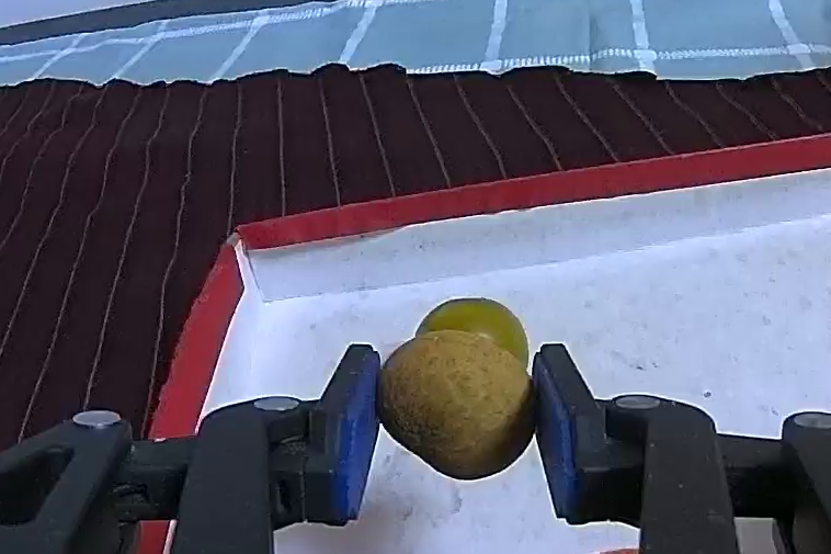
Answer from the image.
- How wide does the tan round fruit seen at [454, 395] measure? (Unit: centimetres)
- 2.8 cm
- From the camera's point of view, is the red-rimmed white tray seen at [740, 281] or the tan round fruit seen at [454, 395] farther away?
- the red-rimmed white tray
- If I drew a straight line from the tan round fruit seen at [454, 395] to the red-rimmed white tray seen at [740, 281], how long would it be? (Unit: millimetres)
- 168 mm
